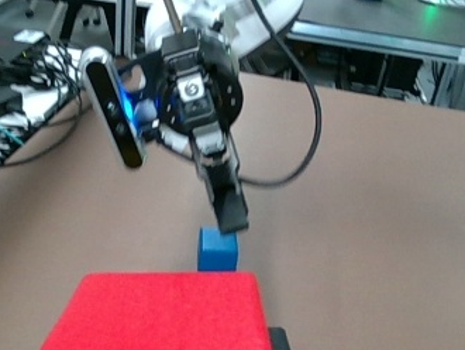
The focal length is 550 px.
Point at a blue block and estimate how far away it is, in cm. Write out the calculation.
Location: (217, 250)
Edge pixels: (199, 249), (237, 249)
Size in pixels = 237 - 199 = 38 px
Actual size ≈ 5.0 cm
Depth = focal length * actual size / size in pixels = 550 * 5.0 / 38 = 72.4 cm
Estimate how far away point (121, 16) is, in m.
1.405
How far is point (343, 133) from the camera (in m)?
1.183
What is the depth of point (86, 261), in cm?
74.8
